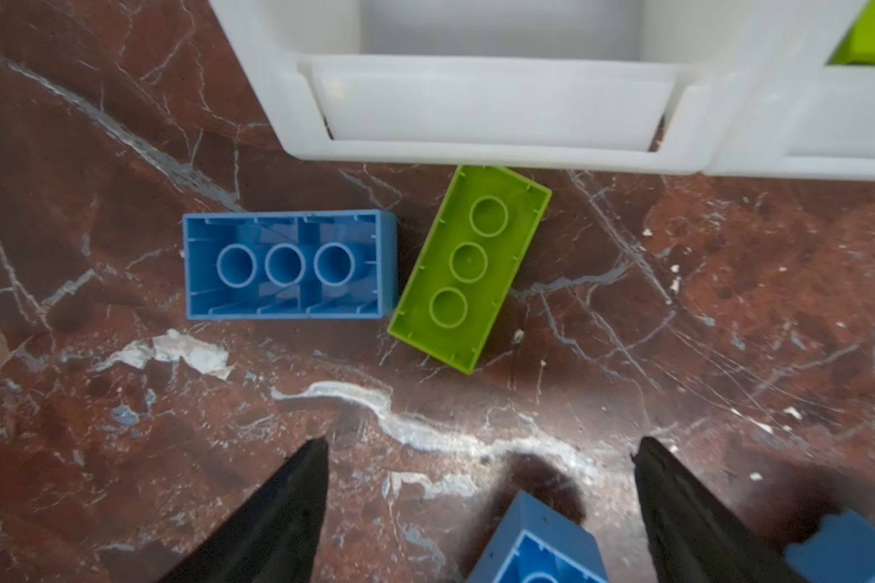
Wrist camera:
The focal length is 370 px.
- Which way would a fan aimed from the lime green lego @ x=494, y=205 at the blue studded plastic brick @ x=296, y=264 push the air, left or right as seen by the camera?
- left
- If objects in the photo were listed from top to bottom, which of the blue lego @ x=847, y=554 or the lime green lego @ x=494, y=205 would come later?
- the blue lego
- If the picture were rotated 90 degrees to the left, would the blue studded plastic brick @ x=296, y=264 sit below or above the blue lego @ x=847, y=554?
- below
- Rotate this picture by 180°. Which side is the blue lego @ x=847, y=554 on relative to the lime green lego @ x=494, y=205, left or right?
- left
